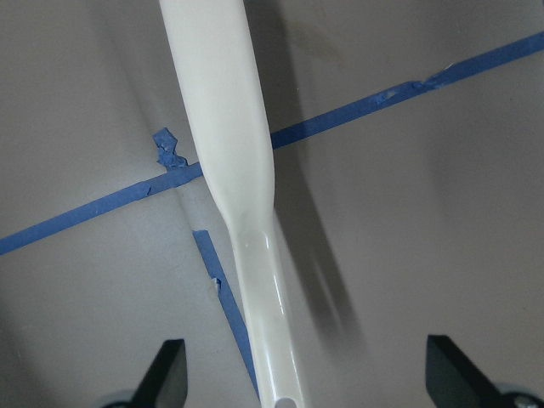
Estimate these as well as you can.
Q: Estimate the distance between the camera and the point at (159, 67). Measure in cm.
A: 24.1 centimeters
Q: Along the viewing direction, how far away is the point at (40, 233) in cm?
A: 26.1 centimeters
Q: distance camera the point at (1, 278)
Measure in cm.
A: 26.7 centimeters
Q: Which is the closer of the two, the point at (510, 92) or the point at (26, 332)?
A: The point at (510, 92)
Q: How far are the point at (26, 332) and the point at (40, 233) from each other in cm?
A: 7.3 centimeters
